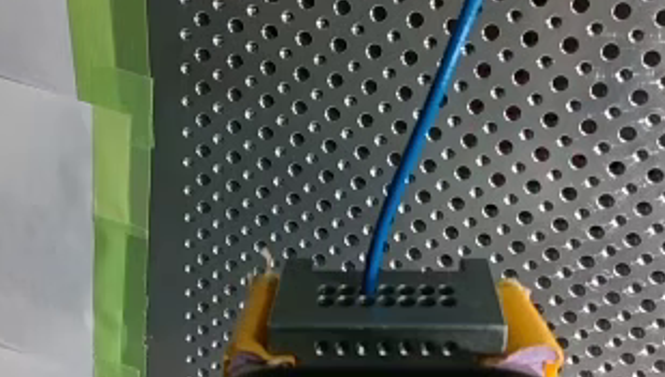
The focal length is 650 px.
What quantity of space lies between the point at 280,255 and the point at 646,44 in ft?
0.817

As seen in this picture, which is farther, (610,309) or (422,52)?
(610,309)

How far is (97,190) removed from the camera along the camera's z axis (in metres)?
0.448

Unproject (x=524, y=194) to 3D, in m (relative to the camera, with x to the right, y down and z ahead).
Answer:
(0.110, 0.004, 0.364)

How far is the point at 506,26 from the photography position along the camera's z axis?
330 millimetres

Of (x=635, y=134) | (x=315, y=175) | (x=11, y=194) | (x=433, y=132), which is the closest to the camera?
(x=635, y=134)

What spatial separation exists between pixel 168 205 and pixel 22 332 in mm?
201

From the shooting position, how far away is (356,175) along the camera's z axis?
389mm

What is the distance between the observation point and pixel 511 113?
1.158 ft

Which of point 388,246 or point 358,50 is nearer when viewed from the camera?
point 358,50

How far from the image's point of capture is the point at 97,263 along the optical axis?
1.558ft

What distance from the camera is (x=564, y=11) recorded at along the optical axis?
31.9cm

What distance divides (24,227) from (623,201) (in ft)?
1.334

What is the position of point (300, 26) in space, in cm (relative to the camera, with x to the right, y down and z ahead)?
(-1.7, -8.9, 36.1)

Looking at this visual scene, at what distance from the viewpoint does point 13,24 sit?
1.352ft

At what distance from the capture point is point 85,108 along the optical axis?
1.388 ft

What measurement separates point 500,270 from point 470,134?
88 mm
